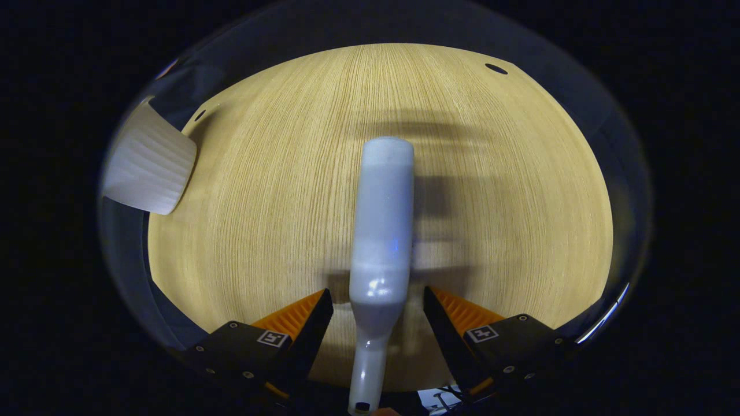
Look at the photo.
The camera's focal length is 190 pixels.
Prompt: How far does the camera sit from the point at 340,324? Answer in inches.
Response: Around 5.3 in.

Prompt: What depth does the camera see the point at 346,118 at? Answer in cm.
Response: Approximately 18.2 cm.

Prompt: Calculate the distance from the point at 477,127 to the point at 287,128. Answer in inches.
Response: About 8.9 in.

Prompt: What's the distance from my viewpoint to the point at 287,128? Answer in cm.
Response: Around 19.1 cm.

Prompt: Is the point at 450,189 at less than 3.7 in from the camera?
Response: no

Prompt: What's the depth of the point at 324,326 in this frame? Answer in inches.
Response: Its depth is about 4.3 in.

